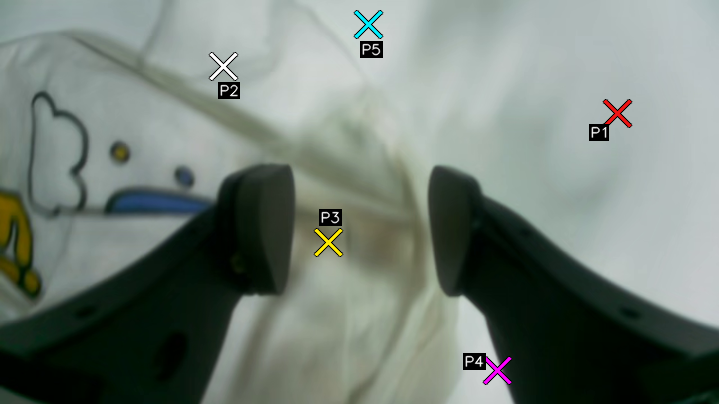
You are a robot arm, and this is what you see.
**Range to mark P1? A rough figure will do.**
approximately 0.17 m

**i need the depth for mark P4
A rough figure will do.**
approximately 0.17 m

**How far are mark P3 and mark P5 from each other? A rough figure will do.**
approximately 0.13 m

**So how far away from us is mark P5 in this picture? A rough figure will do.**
approximately 0.18 m

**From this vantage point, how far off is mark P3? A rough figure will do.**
approximately 0.18 m

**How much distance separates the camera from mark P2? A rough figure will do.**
approximately 0.19 m

